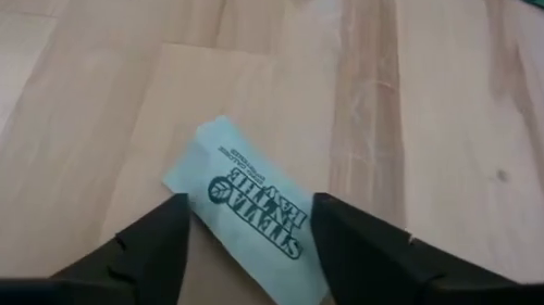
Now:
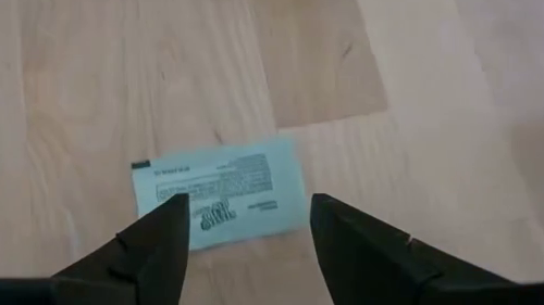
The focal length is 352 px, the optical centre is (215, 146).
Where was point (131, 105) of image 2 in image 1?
out of view
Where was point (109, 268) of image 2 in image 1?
on the gripper
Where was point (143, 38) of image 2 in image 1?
out of view
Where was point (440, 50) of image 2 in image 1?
out of view
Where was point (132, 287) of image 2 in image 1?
on the gripper
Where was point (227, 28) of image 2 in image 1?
out of view
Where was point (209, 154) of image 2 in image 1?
out of view
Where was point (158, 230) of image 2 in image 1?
on the gripper
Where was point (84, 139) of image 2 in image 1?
out of view
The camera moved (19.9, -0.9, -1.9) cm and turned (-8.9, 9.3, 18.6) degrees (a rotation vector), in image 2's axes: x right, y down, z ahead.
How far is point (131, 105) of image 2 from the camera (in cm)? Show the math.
Match in image 1: out of view, so can't triangulate
Estimated depth ~ 13.5 cm
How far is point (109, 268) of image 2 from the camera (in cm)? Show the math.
Match in image 1: it moves with the camera, so can't triangulate
Estimated depth ~ 6.1 cm
